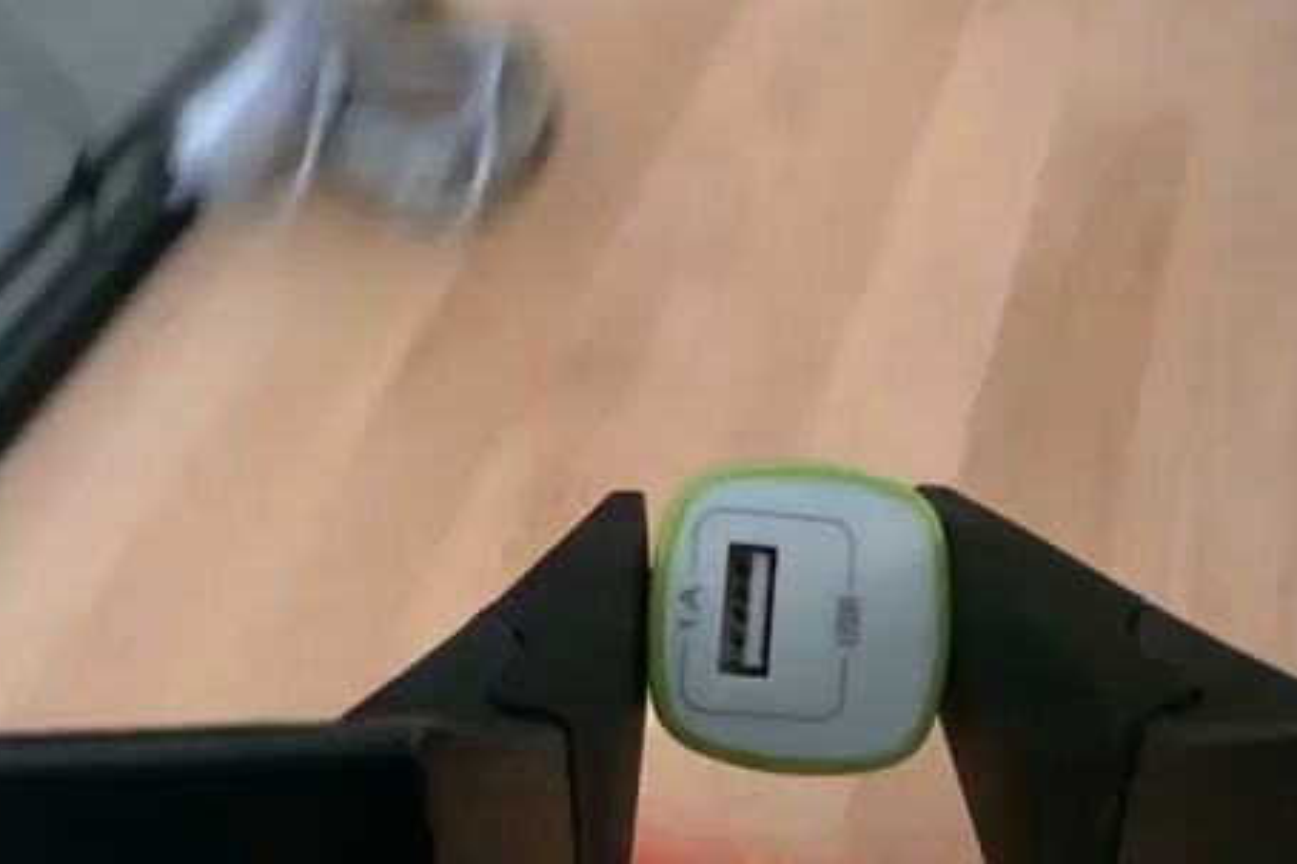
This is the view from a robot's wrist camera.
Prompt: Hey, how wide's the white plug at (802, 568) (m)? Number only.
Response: 0.03

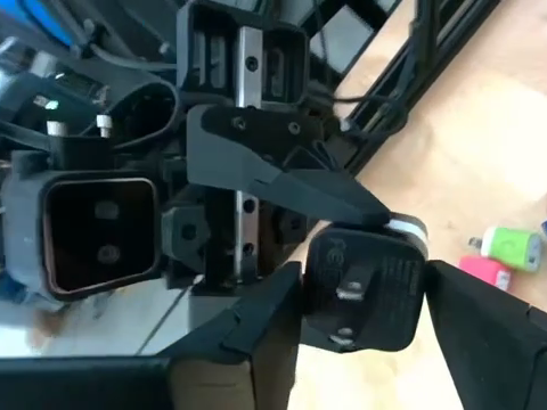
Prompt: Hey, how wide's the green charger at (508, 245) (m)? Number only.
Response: 0.03

